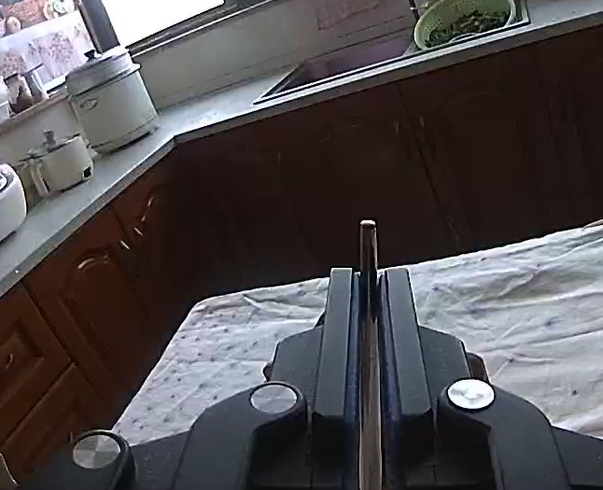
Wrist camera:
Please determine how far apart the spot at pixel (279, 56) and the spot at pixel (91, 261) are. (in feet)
about 3.6 feet
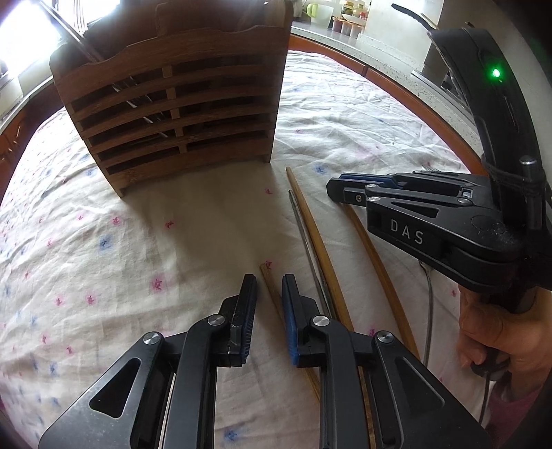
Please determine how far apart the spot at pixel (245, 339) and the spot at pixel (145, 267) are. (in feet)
about 0.3 feet
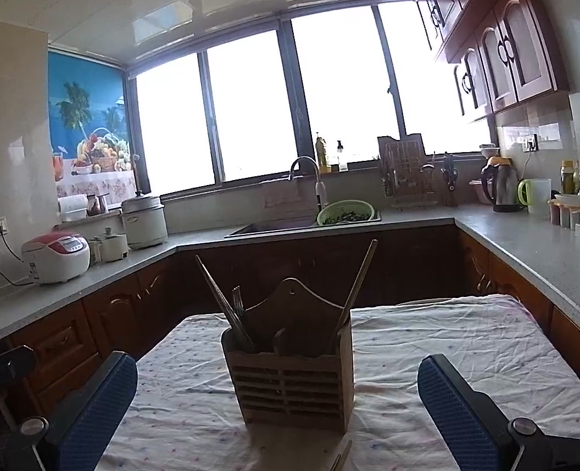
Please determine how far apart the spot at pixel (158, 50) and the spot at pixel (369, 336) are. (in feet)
about 8.9 feet
